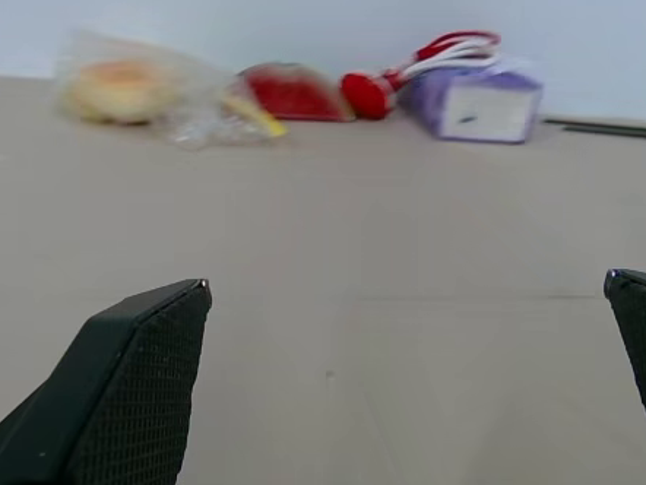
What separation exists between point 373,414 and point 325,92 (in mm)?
420

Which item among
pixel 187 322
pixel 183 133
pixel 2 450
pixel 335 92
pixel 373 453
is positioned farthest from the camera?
pixel 335 92

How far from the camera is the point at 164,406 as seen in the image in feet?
0.26

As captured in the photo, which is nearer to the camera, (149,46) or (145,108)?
(145,108)

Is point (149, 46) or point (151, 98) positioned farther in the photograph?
point (149, 46)

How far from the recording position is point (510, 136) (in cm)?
56.9

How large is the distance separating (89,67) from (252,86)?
142mm

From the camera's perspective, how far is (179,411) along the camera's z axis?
0.282ft

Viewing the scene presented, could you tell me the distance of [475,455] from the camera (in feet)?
0.66

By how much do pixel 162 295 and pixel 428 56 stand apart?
57.1 centimetres

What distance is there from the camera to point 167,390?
0.267 ft

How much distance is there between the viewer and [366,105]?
0.59 metres

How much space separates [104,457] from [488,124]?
55.0 cm

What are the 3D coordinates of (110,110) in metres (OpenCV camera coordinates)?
(-0.180, -0.113, 0.506)

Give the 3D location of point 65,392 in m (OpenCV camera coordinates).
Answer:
(-0.029, 0.017, 0.066)

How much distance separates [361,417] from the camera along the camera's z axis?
0.22m

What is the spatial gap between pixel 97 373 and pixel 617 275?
0.08 m

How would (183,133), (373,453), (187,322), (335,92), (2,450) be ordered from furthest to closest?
(335,92)
(183,133)
(373,453)
(187,322)
(2,450)

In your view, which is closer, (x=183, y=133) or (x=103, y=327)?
(x=103, y=327)

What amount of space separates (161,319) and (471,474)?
0.15 metres

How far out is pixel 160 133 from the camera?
50.3cm

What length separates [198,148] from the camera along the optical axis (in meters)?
0.48

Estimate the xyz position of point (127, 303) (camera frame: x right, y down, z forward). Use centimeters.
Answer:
(-2.9, 0.9, 8.8)
